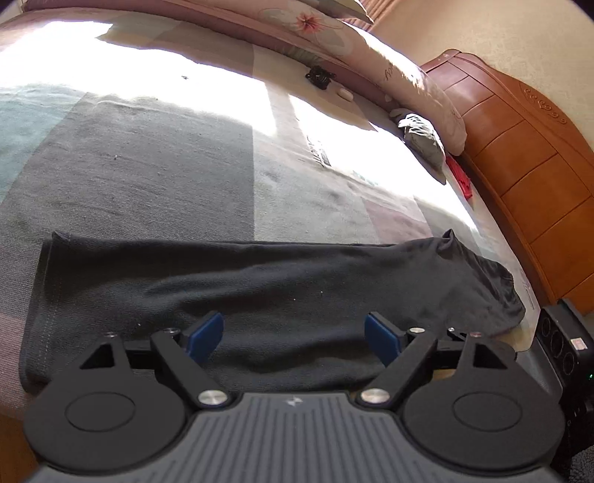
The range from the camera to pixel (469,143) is 1118 mm.
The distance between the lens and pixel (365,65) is 736 mm.
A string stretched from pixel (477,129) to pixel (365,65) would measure 786 mm.
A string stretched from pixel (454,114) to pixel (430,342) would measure 1292 mm.
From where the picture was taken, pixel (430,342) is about 88 mm away.
